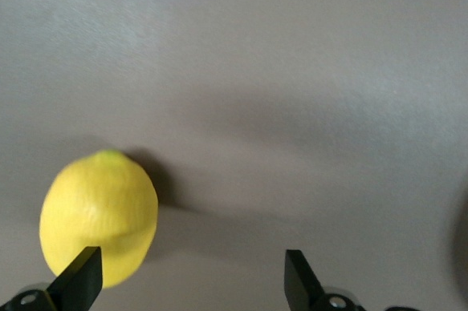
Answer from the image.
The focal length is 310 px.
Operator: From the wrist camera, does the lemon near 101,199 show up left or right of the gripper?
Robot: left
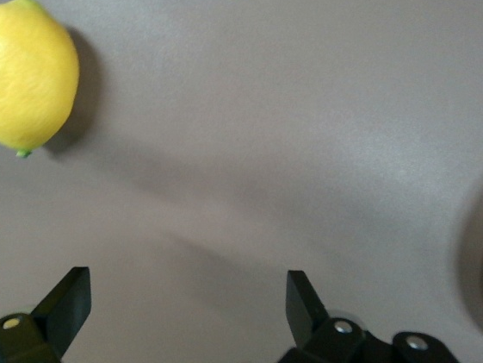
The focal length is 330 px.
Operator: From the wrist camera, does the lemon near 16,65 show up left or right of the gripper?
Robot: left
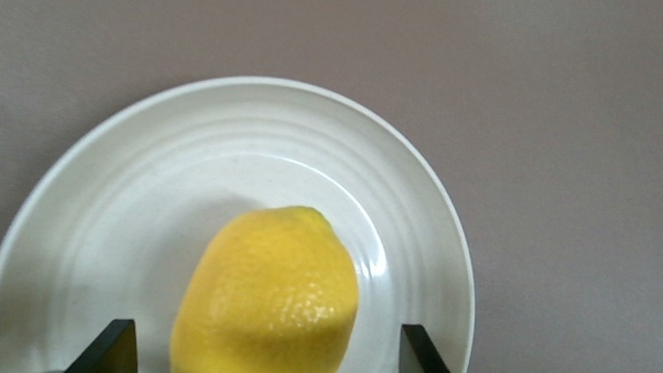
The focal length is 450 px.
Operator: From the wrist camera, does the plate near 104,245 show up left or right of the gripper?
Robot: left
